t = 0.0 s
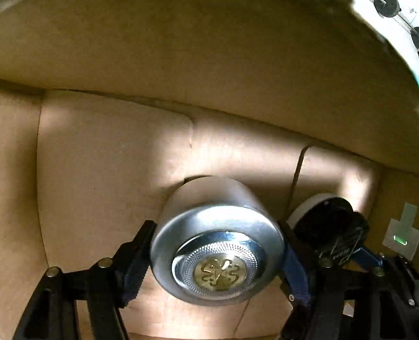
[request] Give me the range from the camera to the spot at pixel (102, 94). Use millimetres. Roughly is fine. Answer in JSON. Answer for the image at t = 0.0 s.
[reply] {"estimate_mm": 121}
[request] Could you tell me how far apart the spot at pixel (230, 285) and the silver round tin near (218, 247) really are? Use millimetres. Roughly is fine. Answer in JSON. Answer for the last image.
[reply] {"estimate_mm": 27}
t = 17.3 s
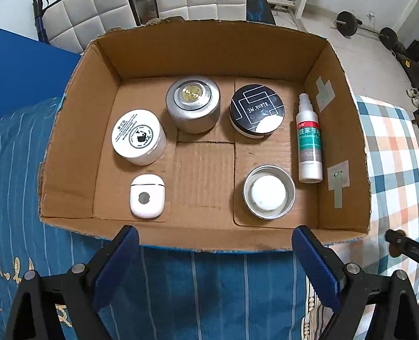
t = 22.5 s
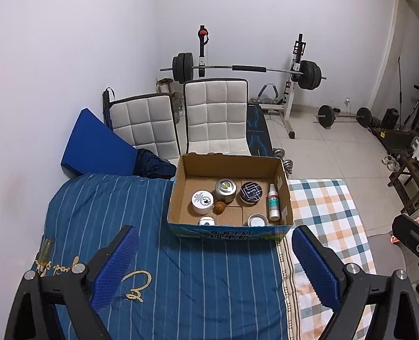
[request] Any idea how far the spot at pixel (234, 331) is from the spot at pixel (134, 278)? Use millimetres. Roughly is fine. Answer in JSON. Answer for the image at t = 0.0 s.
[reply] {"estimate_mm": 211}
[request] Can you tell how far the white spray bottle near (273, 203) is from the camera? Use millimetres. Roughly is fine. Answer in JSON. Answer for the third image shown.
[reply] {"estimate_mm": 578}
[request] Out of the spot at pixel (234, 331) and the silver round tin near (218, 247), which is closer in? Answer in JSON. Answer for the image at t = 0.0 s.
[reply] {"estimate": "silver round tin near (218, 247)"}
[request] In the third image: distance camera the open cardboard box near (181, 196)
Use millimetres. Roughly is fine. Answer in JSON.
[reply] {"estimate_mm": 611}
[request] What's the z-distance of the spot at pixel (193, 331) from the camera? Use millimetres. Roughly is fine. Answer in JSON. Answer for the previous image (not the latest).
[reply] {"estimate_mm": 198}
